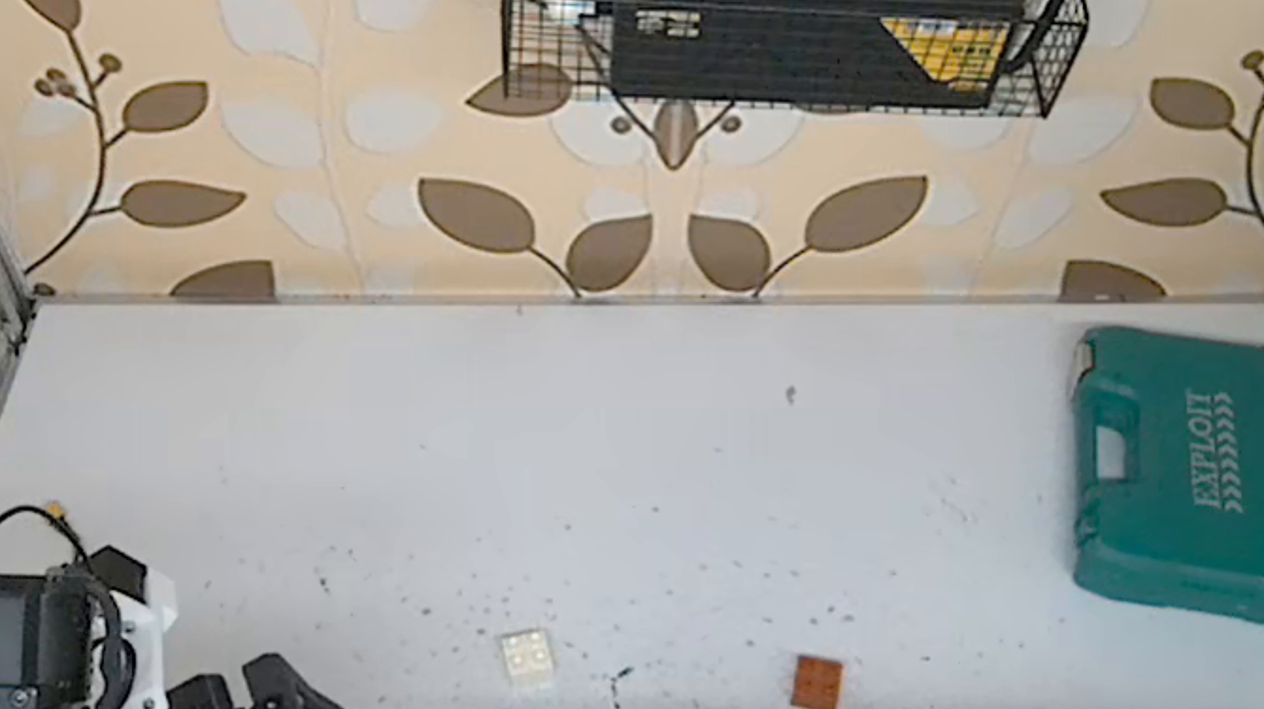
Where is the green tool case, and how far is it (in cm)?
(1214, 472), 104.3 cm
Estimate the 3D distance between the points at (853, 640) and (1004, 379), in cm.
29.4
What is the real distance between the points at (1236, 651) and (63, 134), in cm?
98.9
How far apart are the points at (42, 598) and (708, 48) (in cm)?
52.2
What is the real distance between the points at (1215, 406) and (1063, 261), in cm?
21.3
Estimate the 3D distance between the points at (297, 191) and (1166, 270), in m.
0.766
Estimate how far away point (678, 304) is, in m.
1.261
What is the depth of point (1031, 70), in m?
0.925
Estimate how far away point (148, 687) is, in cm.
64.9
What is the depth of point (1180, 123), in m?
1.118
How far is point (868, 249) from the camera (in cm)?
122.2
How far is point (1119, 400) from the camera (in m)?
1.103
